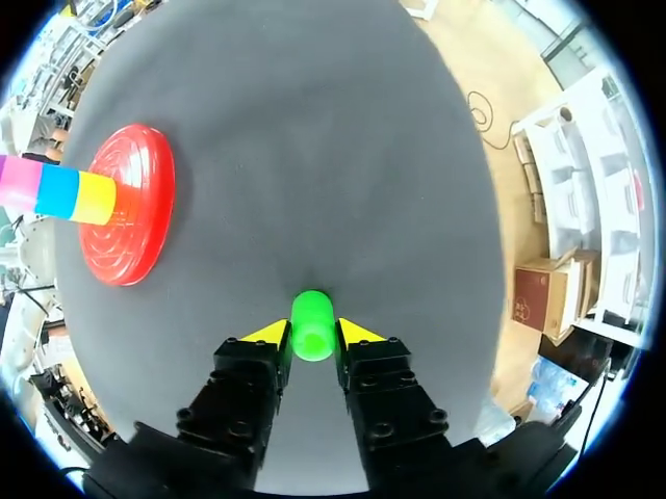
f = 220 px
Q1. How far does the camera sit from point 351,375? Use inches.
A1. 2.9 inches

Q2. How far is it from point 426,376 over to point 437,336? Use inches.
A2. 1.6 inches

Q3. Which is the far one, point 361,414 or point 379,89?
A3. Point 379,89

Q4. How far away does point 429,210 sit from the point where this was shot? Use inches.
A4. 5.9 inches

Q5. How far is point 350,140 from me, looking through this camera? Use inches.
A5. 6.0 inches

